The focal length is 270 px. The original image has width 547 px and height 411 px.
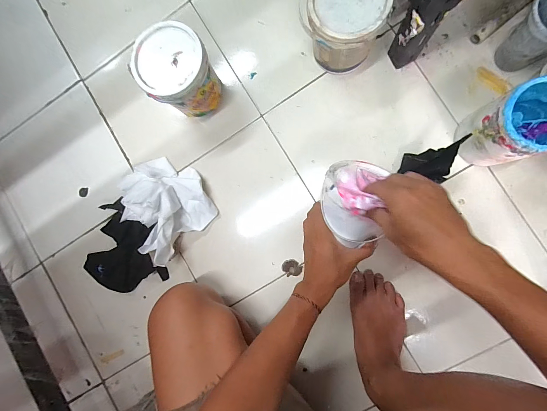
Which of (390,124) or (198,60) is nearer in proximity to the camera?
(198,60)

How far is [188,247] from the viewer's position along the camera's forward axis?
1.849 ft

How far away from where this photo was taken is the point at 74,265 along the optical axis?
607mm

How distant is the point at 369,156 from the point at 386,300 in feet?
0.891

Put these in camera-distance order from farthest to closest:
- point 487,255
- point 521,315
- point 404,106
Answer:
point 404,106 → point 487,255 → point 521,315

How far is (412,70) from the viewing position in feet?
1.668

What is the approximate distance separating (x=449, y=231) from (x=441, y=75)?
1.303ft

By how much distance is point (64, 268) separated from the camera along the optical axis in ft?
2.018

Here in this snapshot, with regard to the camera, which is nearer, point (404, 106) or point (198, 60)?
point (198, 60)

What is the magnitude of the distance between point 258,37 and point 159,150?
0.318 metres

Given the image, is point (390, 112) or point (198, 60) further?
point (390, 112)

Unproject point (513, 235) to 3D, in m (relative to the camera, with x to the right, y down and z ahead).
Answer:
(0.441, 0.055, 0.488)

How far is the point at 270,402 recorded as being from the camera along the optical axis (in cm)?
31.6

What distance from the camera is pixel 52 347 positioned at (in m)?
0.608

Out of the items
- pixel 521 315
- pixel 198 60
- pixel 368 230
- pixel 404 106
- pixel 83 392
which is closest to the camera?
pixel 521 315

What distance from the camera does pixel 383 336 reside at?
46.1 cm

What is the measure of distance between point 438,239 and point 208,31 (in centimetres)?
57.3

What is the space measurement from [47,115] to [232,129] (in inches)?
17.11

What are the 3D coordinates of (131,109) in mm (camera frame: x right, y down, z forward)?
(-317, -213, 591)

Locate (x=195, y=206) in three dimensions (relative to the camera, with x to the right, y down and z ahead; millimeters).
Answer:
(-160, 2, 546)

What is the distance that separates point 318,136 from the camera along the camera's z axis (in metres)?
0.528

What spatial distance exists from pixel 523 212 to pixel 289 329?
47.9cm

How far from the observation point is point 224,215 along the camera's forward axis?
0.555 metres
